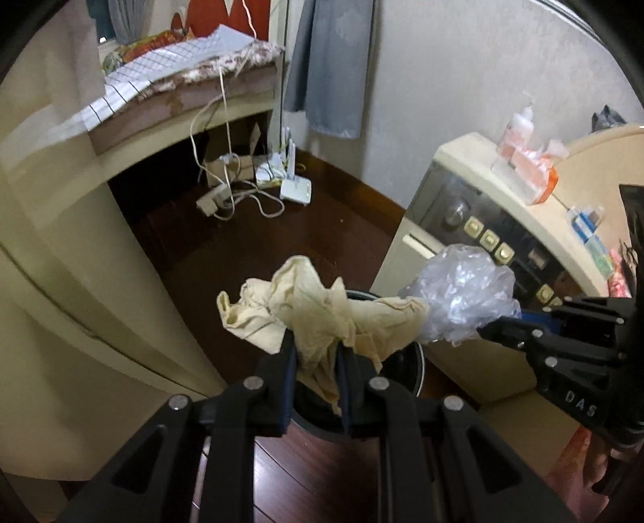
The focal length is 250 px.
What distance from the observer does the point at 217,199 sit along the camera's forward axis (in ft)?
2.67

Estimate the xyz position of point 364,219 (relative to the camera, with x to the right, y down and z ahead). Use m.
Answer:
(0.188, -0.200, 0.877)

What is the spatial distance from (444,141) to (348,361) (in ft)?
2.34

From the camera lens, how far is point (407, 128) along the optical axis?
613mm

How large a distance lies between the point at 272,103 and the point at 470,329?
1.07 m

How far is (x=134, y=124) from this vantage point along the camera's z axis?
489 millimetres

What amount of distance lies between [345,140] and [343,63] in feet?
1.23

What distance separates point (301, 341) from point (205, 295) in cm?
61.9

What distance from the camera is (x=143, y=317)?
211 mm

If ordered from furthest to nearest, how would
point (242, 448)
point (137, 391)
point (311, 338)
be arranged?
1. point (137, 391)
2. point (311, 338)
3. point (242, 448)

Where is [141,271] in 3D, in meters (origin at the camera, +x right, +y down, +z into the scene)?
(-0.315, -0.005, 0.367)

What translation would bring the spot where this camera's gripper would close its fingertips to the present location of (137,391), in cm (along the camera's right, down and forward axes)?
(-15.3, 6.7, 2.3)

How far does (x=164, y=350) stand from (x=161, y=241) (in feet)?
2.25

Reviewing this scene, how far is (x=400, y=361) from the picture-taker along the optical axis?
412 millimetres

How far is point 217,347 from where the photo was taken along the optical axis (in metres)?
0.56

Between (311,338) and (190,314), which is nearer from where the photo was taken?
(311,338)

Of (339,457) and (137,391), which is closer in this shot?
(137,391)

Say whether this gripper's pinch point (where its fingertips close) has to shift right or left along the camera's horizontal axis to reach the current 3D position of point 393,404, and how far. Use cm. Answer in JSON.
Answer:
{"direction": "right", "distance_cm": 2.5}

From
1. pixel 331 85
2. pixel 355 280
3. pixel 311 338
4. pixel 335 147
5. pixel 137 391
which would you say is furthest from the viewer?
pixel 335 147

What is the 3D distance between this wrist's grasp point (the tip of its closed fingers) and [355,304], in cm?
3.0

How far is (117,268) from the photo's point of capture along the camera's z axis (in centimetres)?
20.7

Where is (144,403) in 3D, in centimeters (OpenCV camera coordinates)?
(-16.6, 12.7, 17.3)

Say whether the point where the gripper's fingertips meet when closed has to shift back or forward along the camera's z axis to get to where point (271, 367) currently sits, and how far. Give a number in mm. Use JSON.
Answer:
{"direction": "back", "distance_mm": 40}

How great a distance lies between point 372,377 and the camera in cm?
8.2

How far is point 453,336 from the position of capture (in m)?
0.14

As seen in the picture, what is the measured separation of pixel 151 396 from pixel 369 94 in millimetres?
884

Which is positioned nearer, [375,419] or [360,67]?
[375,419]
